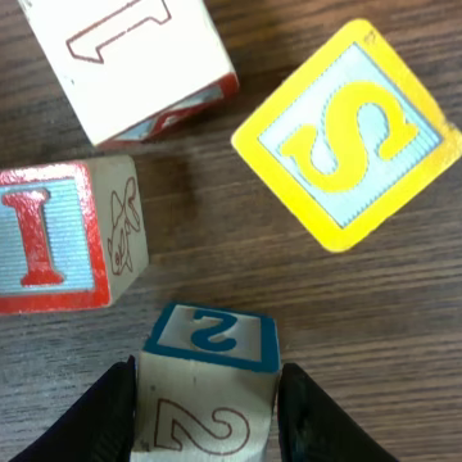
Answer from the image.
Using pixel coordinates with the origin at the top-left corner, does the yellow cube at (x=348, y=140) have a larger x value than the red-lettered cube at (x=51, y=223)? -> Yes
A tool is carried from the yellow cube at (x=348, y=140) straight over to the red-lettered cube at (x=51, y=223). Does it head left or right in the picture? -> Left
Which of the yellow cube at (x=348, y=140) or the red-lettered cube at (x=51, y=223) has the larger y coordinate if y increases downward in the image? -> The red-lettered cube
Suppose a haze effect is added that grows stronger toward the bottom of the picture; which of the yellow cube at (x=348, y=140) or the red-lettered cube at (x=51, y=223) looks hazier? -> The red-lettered cube
